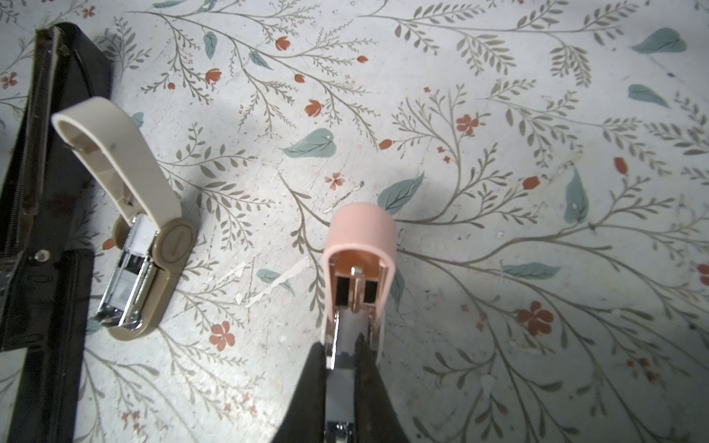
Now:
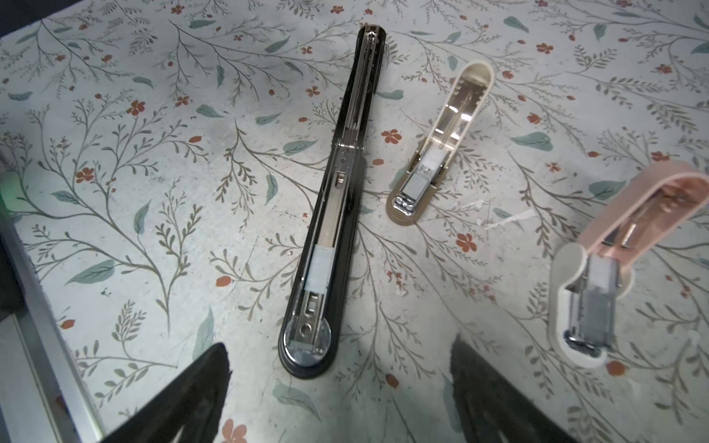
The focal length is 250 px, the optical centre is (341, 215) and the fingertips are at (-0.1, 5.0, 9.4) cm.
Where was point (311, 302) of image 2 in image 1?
out of view
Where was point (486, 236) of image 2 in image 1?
[247, 318]
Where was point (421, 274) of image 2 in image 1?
[165, 403]
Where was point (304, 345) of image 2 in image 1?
out of view
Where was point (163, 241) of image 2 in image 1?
out of view
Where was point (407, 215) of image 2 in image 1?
[130, 330]
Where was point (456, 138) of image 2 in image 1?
[144, 206]
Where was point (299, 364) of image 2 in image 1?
out of view
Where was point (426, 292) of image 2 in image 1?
[171, 429]
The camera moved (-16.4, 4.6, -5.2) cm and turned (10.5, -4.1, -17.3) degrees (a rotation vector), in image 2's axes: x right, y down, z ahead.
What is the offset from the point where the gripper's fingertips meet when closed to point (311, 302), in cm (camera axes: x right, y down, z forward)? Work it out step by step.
In image 1: out of view, so can't triangulate
Depth ≈ 13.8 cm
Right of the camera ≈ -1.7 cm
Down from the camera ≈ 4.5 cm
From the fingertips = (right, down, depth) - fingertips = (-1.7, 4.5, 13.8) - (-0.1, 5.0, 9.4) = (-1.6, -0.5, 4.4) cm
Would closing now pinch that exact spot? no
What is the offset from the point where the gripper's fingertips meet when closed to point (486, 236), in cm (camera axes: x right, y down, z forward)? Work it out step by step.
In image 1: (247, 318)
Lens distortion: small
With the camera's turn undone = (247, 318) rotated by (-10.5, 4.1, 17.3) degrees = (225, 338)
Disparity in x = 225 - 486 = -261 px
Pixels from centre = 225 - 341 = -116 px
Depth = (focal length × move right - pixels from centre × move ahead) / disparity = (250 × (-16.4) - (-116) × (-5.2)) / (-261) = (-4100 - 603.2) / (-261) = -4703.2 / (-261) = 18.0 cm
Right of the camera = (x - centre x) × depth / focal length = (486 - 341) × 18.0 / 250 = 10.4 cm
Down from the camera = (y - centre y) × depth / focal length = (236 - 215) × 18.0 / 250 = 1.5 cm
From the fingertips = (right, down, depth) - fingertips = (10.4, 1.5, 18.0) - (-0.1, 5.0, 9.4) = (10.5, -3.5, 8.6) cm
Would closing now pinch that exact spot? no
